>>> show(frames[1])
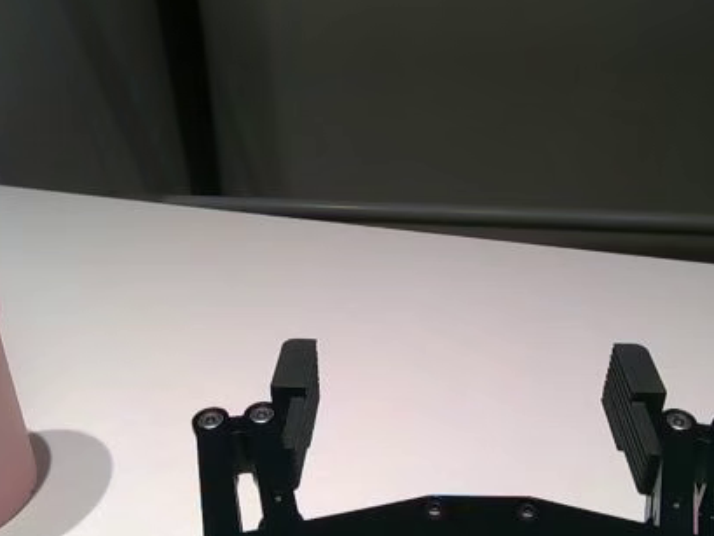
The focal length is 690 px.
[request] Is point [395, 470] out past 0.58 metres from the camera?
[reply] No
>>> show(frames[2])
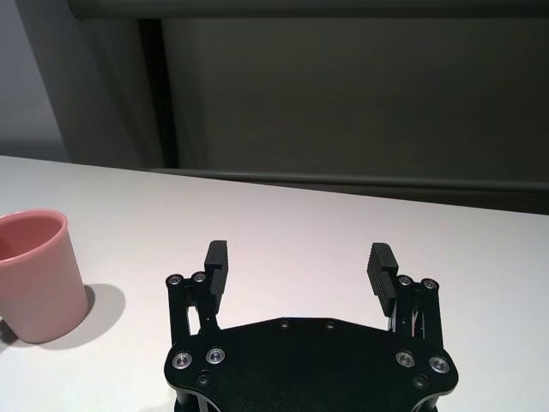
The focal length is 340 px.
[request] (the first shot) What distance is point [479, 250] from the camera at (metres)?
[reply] 0.456
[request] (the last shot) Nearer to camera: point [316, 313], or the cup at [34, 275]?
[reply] cup at [34, 275]
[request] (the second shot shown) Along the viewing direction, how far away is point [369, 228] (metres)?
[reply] 0.391
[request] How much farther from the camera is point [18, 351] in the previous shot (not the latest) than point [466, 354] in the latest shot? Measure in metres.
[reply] 0.135
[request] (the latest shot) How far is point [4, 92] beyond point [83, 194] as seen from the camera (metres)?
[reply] 0.106
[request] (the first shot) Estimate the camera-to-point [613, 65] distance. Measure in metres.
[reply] 0.831
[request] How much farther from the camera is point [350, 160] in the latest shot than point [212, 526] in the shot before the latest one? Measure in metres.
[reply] 0.811
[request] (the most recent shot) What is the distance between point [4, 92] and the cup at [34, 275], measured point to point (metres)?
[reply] 0.517
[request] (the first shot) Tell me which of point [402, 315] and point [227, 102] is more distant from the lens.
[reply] point [227, 102]
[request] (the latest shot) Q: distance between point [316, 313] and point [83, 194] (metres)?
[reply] 0.368
